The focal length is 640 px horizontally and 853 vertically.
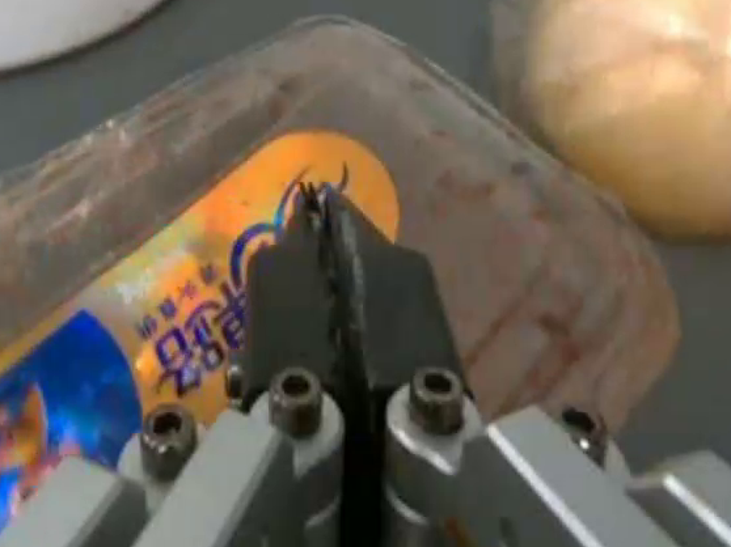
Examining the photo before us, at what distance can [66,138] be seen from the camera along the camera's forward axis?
186 millimetres

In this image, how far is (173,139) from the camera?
0.601 feet

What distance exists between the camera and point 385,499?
95 mm

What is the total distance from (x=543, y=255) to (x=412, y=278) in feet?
0.236

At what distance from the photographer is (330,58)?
0.215 meters

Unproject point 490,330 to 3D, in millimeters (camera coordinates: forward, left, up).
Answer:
(166, -30, -10)

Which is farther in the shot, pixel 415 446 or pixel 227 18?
pixel 227 18

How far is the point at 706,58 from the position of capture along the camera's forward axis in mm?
173

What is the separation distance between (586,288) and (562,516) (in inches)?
4.43

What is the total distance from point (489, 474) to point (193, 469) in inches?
1.42

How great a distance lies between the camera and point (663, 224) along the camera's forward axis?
0.193m

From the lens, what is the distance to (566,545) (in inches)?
2.82

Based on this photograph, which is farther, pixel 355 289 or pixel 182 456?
pixel 355 289

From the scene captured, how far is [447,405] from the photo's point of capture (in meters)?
0.091

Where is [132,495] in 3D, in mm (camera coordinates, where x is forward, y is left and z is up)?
(75, 28, -20)

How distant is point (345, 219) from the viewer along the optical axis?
0.128 metres

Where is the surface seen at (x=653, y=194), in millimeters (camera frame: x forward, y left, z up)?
(187, -78, 17)

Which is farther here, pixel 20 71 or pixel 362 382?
pixel 20 71

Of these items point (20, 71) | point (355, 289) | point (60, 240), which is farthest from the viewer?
point (20, 71)

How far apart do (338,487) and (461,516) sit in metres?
0.017

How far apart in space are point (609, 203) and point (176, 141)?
0.126 m

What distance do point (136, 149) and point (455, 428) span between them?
12.7cm

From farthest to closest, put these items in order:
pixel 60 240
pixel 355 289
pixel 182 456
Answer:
pixel 60 240 > pixel 355 289 > pixel 182 456
